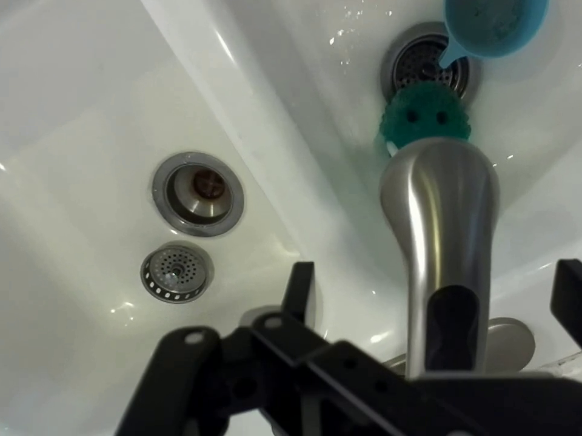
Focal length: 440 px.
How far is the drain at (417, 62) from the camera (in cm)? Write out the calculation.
True span ≈ 10.8 cm
Opposite edges: (383, 61), (478, 64)
Span in the image = √((478 - 383)² + (64 - 61)²) = 95 px
Depth = focal length · true span / span in the image = 440 · 10.8 / 95 = 50.0 cm
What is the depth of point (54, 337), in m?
0.54
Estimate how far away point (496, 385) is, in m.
0.09
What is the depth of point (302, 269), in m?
0.15
